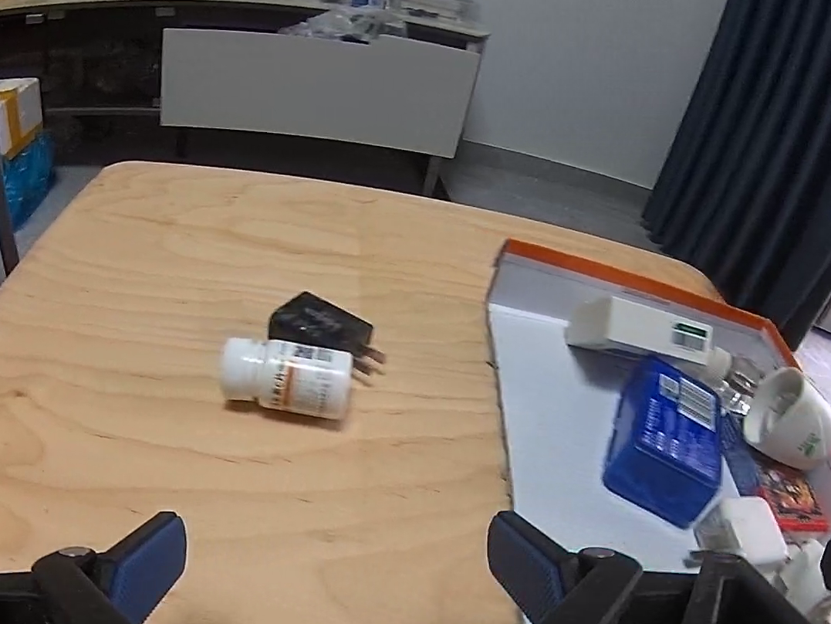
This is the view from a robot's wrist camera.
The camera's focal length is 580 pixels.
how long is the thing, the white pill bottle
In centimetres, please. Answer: Around 5.9 cm long.
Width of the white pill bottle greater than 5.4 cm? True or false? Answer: false
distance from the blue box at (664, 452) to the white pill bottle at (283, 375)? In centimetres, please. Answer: ~18.6 cm
